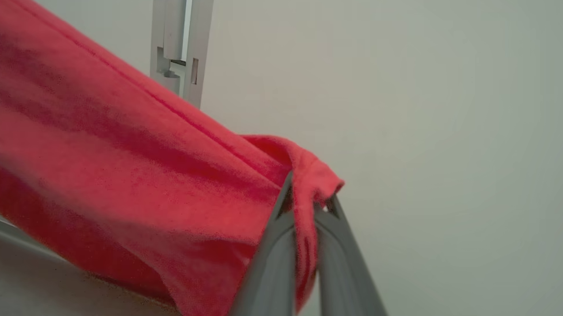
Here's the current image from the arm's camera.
For this photo, is point (285,14) or point (390,189) closer to the camera?
=> point (285,14)
Say the depth of point (342,64). I need it in centimeters. Roughly is fine. Digits only.
=> 36
farther from camera: point (143,13) than point (379,277)? (Y/N)
=> N
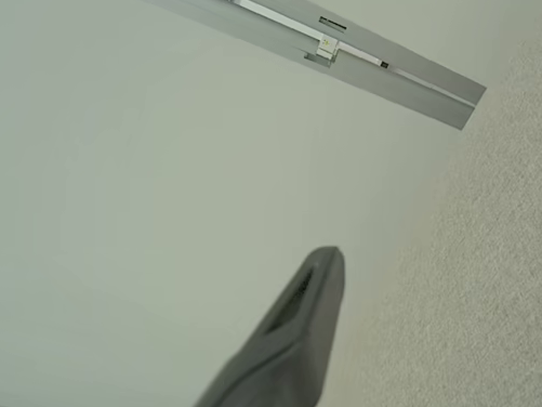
For this photo, is point (516,268) or point (139,332) closer to the camera?
=> point (516,268)
Say the depth of point (498,294). I need it in centimeters. Roughly is fine. Digits only.
=> 28
farther from camera: point (511,101) than point (133,366)? (Y/N)
=> N
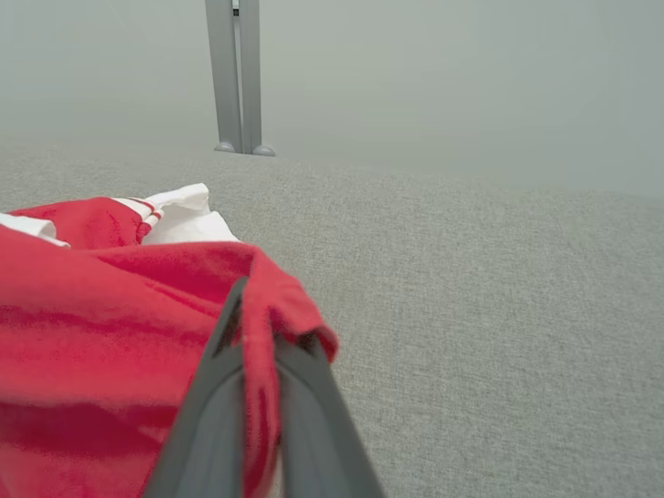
For this photo, is point (563,299) or point (280,387) closer to the camera?
=> point (280,387)
Say the depth of point (597,124). I need it in centimeters. Roughly is fine. Digits only.
=> 68
farther from camera: point (380,47) than point (288,249)? (Y/N)
=> Y
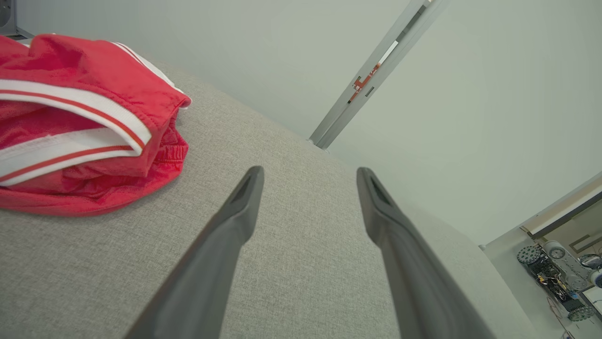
For this photo, is point (522,193) or point (363,256) closer to the camera?
=> point (363,256)
Say the depth of point (282,138). I need it in centimeters. Roughly is fine. Digits only.
=> 43
farther from camera: point (235,140) than point (57,222)? (Y/N)
=> Y
